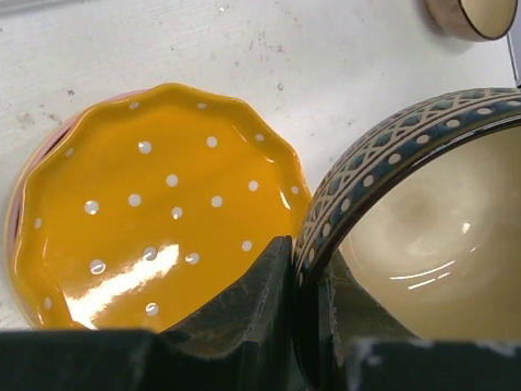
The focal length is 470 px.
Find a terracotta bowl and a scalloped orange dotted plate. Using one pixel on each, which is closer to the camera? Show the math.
Terracotta bowl: at (495, 214), depth ≈ 16.2 cm
Scalloped orange dotted plate: at (165, 192), depth ≈ 31.0 cm
Depths: 16.2 < 31.0
Closer to the camera: terracotta bowl
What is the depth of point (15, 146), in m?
0.297
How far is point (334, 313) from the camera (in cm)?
8.6
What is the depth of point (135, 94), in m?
0.285
